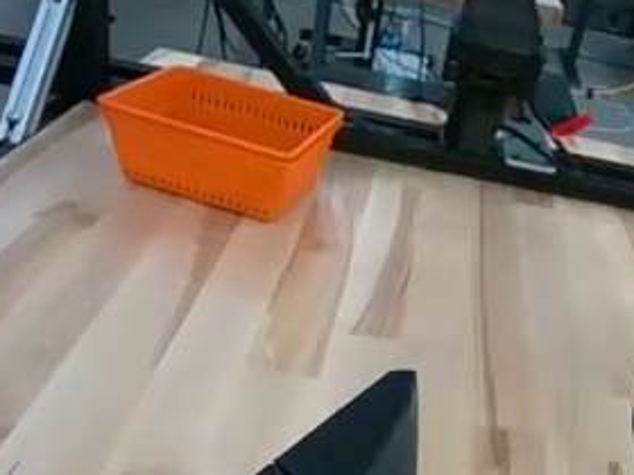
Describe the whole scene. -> An orange plastic basket sits near the back left of a pale wooden tabletop, with a dark gripper part poking in at the bottom. Black metal framing runs along the back edge of the table. Behind it are cables and other equipment on a grey floor.
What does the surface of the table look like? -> It has a wood grain pattern with light and darker brown streaks.
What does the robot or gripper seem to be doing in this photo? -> Possibly working over a tabletop; no object is visibly held
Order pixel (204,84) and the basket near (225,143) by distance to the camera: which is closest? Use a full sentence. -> For pixel (204,84) versus the basket near (225,143), closer to the camera is the basket near (225,143).
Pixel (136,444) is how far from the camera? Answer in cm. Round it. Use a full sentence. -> Relative to the camera, pixel (136,444) sits at a depth of 38 centimeters.
